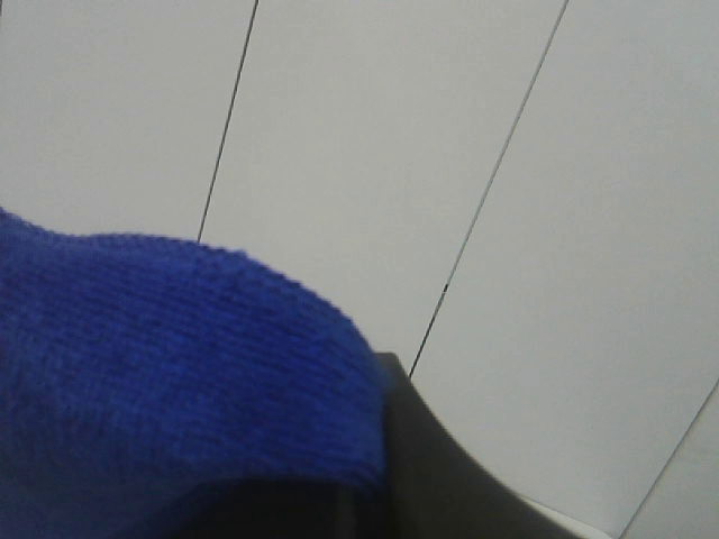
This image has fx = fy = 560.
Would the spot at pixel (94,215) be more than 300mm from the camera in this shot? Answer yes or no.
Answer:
yes
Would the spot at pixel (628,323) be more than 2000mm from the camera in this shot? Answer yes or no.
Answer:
no
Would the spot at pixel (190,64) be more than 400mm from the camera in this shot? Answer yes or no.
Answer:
yes
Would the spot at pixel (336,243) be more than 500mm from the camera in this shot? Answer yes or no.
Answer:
yes
